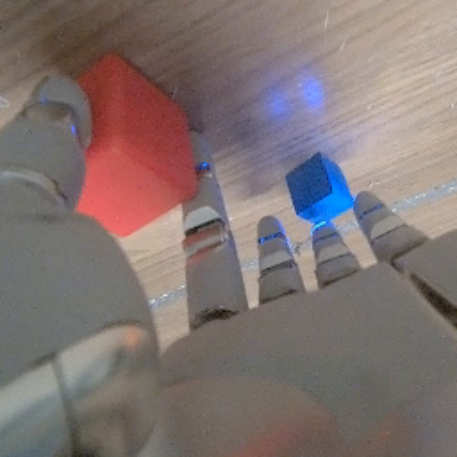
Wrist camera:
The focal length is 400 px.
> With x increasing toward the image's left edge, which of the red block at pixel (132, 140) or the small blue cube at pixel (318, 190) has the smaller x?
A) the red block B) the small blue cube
B
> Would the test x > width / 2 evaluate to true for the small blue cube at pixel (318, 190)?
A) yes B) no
A
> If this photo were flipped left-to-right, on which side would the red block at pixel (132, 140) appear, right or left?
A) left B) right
B
